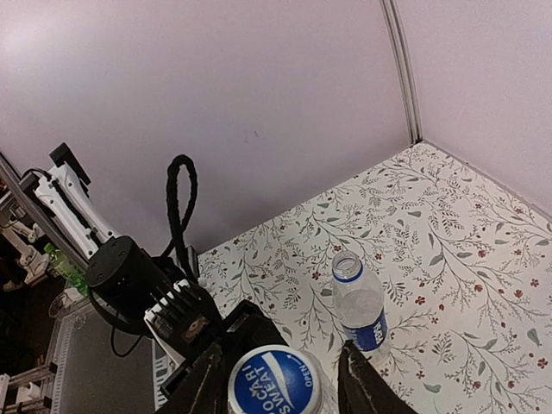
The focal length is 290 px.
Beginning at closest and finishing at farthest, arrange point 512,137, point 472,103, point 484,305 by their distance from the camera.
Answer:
point 484,305 → point 512,137 → point 472,103

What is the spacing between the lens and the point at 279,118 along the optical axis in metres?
0.68

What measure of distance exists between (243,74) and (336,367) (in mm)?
604

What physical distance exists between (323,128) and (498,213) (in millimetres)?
465

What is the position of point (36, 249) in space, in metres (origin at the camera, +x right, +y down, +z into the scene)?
(-1.083, 0.199, 1.005)

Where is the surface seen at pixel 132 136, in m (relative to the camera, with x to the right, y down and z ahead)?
(-0.329, -0.156, 0.600)

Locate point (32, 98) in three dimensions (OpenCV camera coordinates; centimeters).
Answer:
(-55.2, -24.0, 47.2)

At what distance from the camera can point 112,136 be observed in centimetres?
58.4

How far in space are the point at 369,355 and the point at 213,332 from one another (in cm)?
31.0

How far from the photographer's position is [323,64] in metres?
0.64

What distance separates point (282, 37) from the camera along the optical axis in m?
0.59

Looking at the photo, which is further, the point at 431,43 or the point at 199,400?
the point at 431,43

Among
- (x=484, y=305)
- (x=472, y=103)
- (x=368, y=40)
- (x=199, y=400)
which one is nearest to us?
(x=199, y=400)

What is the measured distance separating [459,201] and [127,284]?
0.62 metres

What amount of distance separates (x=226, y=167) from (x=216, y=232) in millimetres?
189

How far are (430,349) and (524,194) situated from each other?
0.41 meters

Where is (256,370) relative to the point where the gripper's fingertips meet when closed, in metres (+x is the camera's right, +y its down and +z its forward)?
(-0.008, -0.001, -0.011)

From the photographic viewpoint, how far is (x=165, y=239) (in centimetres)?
75.4

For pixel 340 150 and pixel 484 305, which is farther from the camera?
pixel 340 150

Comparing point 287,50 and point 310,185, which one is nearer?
point 287,50

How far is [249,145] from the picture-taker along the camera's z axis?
69.7 cm

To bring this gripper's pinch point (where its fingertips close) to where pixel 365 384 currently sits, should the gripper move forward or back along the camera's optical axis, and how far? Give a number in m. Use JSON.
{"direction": "back", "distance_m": 0.028}

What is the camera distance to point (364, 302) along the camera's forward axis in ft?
0.93

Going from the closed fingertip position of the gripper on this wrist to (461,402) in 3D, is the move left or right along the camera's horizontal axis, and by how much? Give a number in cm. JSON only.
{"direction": "right", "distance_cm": 25.0}

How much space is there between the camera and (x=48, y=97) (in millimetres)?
487

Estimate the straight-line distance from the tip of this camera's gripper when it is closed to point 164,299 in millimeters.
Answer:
81

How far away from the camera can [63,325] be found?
2.328 ft
